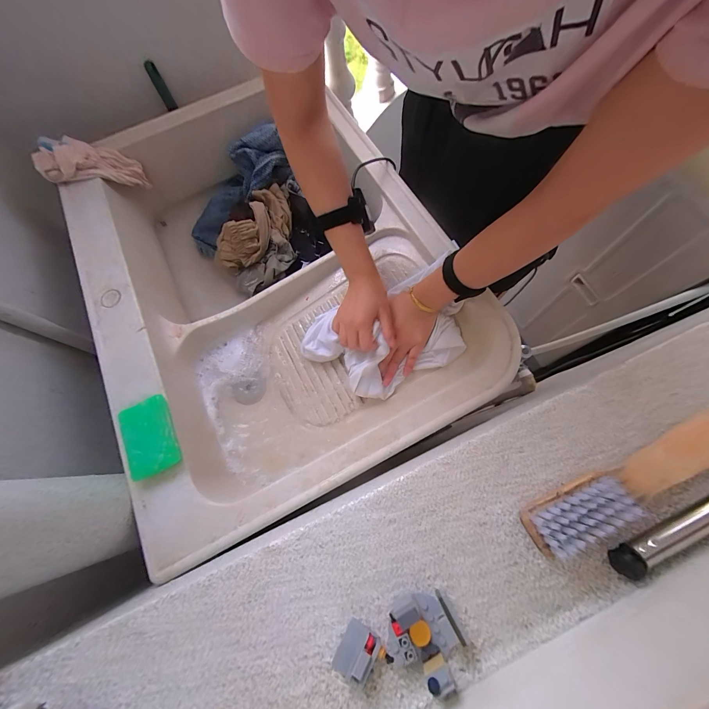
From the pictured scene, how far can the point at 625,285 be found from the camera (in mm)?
663

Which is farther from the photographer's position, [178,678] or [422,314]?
[422,314]

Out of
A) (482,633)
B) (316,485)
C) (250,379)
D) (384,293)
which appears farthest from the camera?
(250,379)

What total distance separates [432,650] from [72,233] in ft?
2.645

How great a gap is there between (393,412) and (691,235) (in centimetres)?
60.7

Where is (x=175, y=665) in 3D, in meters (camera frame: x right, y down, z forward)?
(-0.141, 0.245, 0.236)

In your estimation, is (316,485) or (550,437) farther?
(316,485)

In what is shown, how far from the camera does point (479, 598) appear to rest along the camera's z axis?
0.773ft

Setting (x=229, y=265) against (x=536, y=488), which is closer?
(x=536, y=488)

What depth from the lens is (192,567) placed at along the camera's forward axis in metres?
0.378

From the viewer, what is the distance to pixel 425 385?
49.6 centimetres

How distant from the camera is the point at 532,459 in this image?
10.61 inches

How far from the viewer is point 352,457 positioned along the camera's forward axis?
0.408 m

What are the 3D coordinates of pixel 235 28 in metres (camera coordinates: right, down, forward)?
(-0.106, -0.289, 0.265)

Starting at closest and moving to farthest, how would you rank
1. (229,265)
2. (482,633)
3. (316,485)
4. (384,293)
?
(482,633), (316,485), (384,293), (229,265)

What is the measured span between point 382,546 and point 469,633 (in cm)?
8.5

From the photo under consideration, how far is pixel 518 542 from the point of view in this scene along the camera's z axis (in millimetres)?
248

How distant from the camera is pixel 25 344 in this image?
51.4 cm

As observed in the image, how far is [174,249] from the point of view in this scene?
29.56 inches

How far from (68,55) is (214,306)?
66.8 centimetres

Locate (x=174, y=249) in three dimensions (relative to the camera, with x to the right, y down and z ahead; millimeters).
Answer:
(-452, -263, 751)

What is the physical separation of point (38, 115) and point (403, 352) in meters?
0.938

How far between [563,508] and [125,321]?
2.063 feet
